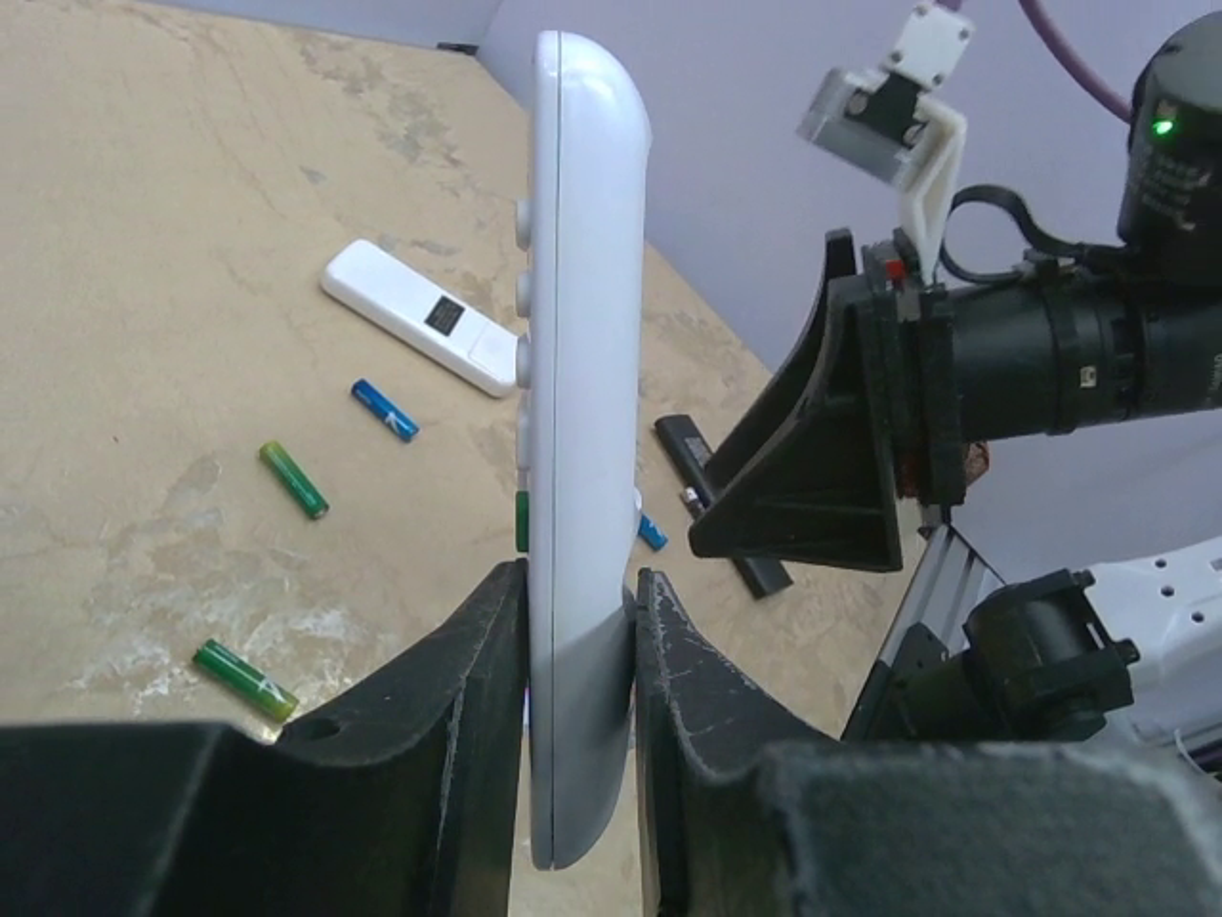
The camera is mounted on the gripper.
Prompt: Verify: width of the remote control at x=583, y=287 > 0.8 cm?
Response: Yes

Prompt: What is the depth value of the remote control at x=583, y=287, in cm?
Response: 11.0 cm

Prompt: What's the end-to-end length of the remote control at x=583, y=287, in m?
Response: 0.135 m

